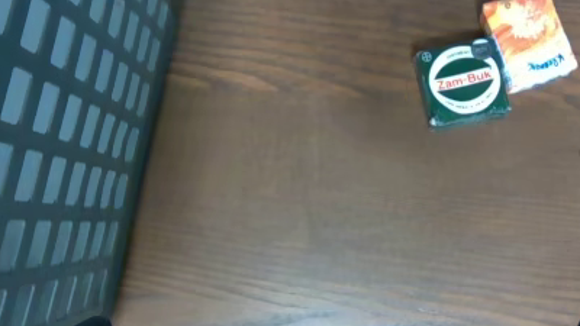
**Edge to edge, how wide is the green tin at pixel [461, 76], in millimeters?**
roughly 66 mm

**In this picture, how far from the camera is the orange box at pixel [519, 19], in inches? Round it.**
roughly 15 in

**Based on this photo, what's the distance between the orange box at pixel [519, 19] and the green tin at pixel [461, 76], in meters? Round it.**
roughly 0.06 m

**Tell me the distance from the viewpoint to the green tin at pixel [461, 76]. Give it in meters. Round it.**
roughly 0.37 m

